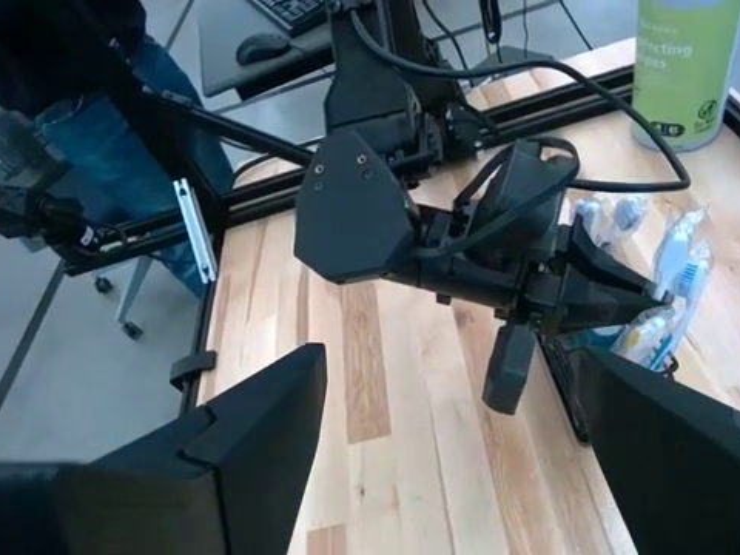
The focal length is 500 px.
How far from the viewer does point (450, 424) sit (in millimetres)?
480

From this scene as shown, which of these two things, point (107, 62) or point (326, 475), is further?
point (107, 62)

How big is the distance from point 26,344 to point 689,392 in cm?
254.4

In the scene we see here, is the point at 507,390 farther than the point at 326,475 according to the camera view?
No

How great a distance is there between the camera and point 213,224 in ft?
2.610

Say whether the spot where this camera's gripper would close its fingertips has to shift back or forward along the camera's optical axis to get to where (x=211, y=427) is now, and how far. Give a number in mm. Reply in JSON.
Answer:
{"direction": "back", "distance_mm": 39}

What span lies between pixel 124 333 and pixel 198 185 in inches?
57.39

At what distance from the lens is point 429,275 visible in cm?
31.7

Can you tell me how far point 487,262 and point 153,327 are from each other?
6.218ft

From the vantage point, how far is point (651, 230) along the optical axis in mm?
548

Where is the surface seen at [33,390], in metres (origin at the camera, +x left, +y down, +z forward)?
(1.259, 0.426, 1.951)

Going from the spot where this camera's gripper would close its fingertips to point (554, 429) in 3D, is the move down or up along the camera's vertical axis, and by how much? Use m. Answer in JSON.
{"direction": "down", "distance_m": 0.119}

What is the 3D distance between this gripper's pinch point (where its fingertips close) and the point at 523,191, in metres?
0.184

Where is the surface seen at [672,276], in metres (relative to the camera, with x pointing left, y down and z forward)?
(-0.198, 0.000, 0.312)

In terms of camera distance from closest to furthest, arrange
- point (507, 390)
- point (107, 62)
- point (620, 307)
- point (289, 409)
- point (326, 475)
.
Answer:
point (289, 409), point (507, 390), point (620, 307), point (326, 475), point (107, 62)

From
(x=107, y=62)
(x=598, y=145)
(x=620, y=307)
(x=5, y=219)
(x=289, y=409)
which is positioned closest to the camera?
(x=289, y=409)

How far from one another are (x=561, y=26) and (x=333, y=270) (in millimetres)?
2562

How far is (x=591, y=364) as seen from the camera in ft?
0.315

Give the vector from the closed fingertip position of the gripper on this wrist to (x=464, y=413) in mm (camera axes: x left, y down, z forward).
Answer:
(-75, 114, 374)

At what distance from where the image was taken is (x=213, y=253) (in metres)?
0.750

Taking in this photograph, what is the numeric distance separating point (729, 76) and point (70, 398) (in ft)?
6.857

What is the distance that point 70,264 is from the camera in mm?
838

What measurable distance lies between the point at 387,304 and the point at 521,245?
33.0cm

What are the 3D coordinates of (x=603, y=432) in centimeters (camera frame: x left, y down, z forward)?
(-4.4, 2.9, 9.1)

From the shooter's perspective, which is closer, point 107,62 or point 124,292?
point 107,62

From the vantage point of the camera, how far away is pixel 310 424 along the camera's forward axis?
9.5 cm

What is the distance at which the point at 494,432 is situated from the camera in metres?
0.462
